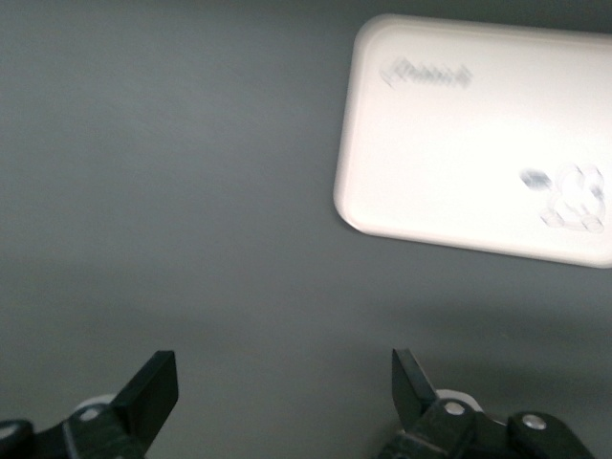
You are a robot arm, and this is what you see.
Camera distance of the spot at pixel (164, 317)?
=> Roughly 44.0 centimetres.
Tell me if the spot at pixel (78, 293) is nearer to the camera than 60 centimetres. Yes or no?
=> Yes.
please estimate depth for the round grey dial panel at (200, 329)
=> Not in the image.
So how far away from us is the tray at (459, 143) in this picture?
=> Roughly 39.3 centimetres.
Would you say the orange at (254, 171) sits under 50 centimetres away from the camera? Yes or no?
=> Not in the image.
